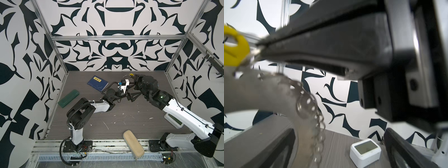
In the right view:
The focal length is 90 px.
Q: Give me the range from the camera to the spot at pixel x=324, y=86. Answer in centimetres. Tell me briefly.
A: About 61.3 cm.
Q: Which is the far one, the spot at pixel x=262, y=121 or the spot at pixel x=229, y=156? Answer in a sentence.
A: The spot at pixel x=262, y=121 is further.
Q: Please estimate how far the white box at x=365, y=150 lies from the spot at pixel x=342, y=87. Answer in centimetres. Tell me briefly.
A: Straight line: 32.0 cm.
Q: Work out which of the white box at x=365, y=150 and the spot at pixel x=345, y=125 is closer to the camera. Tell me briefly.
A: The white box at x=365, y=150.
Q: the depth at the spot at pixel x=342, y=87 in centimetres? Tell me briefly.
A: Around 59.2 cm.
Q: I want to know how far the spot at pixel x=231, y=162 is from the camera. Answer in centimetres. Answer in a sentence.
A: The spot at pixel x=231, y=162 sits about 34.0 cm away.
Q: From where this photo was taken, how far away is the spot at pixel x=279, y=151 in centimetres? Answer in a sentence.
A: Its depth is about 7.8 cm.
